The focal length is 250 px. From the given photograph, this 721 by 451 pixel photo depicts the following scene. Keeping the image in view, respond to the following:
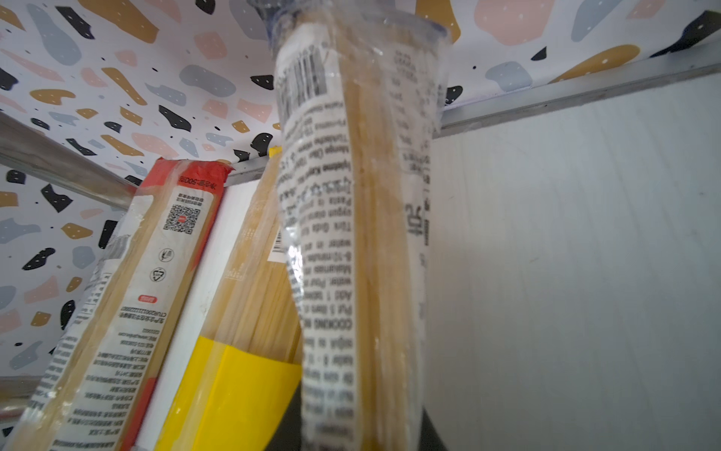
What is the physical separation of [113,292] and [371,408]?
0.774ft

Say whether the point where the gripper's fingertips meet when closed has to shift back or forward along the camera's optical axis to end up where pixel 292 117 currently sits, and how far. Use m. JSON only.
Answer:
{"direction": "back", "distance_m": 0.020}

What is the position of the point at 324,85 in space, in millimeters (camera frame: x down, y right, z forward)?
(-36, -9, 72)

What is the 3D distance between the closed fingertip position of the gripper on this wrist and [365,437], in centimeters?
4.6

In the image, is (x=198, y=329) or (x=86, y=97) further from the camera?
(x=86, y=97)

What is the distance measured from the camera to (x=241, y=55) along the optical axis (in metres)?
0.26

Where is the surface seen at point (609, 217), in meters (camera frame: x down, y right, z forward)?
(-0.002, 0.117, 0.116)

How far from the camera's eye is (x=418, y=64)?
0.288ft

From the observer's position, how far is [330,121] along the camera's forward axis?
6.8 cm

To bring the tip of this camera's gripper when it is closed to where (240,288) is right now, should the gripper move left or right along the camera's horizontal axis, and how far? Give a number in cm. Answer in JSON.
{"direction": "left", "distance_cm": 6.8}

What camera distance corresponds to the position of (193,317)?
0.20 meters

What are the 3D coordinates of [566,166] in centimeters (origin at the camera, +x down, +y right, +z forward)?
(-2.7, 11.0, 13.2)

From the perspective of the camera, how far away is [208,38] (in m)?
0.25

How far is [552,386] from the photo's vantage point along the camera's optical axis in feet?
0.33

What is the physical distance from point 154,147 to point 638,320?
0.56 metres

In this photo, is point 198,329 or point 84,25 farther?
point 84,25

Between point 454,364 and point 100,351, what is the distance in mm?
232

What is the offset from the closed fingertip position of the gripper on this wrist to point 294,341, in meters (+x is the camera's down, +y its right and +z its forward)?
(0.007, -0.030, 0.036)

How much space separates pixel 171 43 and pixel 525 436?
39.3 centimetres

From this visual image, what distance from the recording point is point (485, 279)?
0.415ft

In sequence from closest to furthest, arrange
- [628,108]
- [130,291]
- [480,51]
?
[628,108], [130,291], [480,51]

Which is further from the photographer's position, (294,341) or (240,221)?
(240,221)

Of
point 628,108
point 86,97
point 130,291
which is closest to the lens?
point 628,108

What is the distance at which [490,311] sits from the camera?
120 mm

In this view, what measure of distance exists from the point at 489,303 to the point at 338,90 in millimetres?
112

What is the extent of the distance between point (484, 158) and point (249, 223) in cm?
15.9

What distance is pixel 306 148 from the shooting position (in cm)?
6.8
